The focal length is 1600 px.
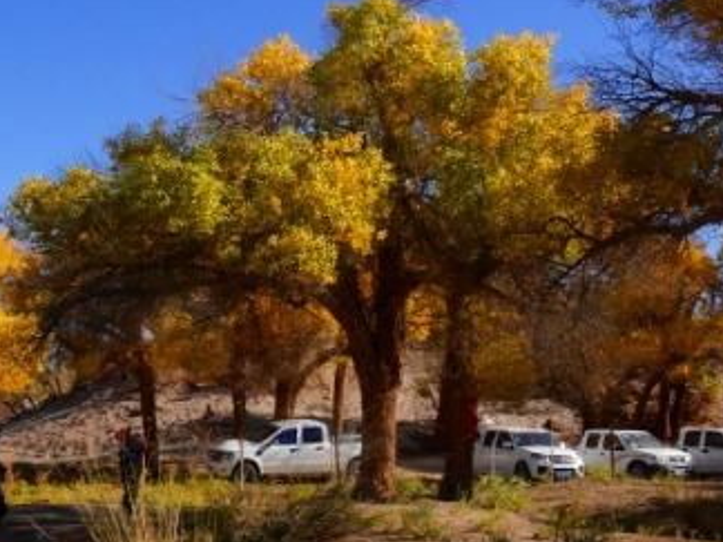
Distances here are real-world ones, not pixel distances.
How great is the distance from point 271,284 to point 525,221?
371 cm

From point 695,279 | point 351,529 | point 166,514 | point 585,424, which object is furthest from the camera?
point 585,424

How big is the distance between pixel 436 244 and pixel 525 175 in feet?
6.00

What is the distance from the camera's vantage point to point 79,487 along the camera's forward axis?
30662mm

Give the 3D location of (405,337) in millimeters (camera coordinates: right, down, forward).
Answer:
(681, 1144, 27887)

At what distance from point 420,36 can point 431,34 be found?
7.9 inches

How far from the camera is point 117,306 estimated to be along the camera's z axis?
22.2m

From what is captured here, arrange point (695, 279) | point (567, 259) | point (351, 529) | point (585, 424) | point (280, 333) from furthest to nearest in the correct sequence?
1. point (585, 424)
2. point (695, 279)
3. point (280, 333)
4. point (567, 259)
5. point (351, 529)

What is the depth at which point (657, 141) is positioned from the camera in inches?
682

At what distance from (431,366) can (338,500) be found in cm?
1916

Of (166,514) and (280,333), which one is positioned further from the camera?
(280,333)

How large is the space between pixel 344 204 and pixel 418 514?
3.99 m

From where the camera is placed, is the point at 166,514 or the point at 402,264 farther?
the point at 402,264

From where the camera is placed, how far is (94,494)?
27376 mm

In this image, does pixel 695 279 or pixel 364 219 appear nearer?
pixel 364 219

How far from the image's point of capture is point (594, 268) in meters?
19.2

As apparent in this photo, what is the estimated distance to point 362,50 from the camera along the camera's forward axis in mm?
22149

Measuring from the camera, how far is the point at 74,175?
85.3ft

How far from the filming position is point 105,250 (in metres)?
22.3

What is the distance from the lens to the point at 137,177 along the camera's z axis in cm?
2148

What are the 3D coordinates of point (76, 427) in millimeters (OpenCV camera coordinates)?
(-8991, 4952, 50033)

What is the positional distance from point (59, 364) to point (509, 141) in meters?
8.68

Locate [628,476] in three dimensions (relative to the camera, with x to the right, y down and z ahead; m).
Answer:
(5.66, 4.46, 36.33)
